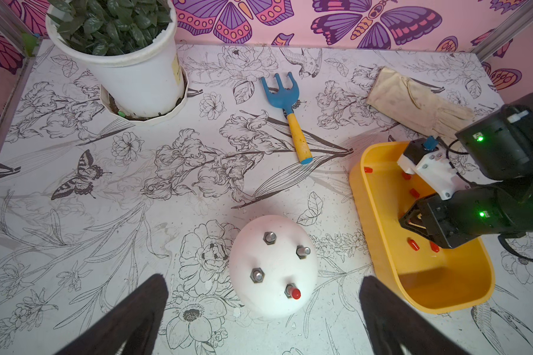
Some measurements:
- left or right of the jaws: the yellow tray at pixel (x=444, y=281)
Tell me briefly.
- Looks like right.
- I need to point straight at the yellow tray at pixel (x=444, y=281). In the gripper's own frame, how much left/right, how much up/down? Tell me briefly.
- It's 31.0 cm to the right and 22.0 cm down.
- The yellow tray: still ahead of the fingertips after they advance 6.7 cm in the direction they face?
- Yes.
